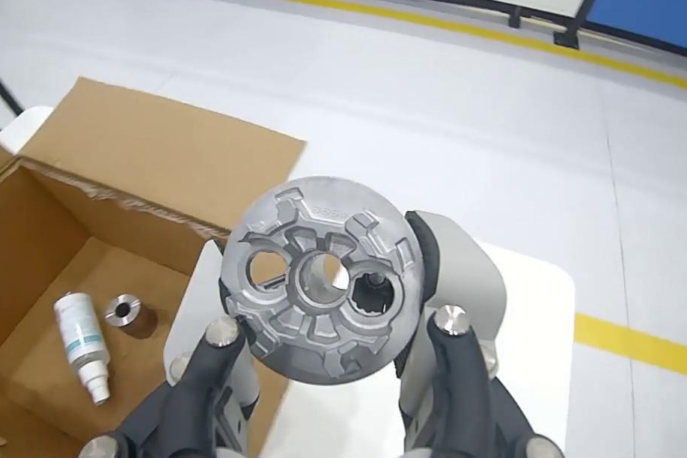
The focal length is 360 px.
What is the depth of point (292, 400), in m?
0.393
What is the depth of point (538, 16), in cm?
199.2
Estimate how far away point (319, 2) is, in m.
2.120
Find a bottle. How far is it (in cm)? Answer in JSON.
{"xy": [81, 343], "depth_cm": 37.7}
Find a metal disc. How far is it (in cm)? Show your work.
Pixel: (319, 248)
Edge pixels: (322, 176), (322, 385)
Size in the image = 385 - 176 = 209 px
True size: about 5.9 cm
Depth = focal length * true size / size in the image = 360 * 5.9 / 209 = 10.2 cm
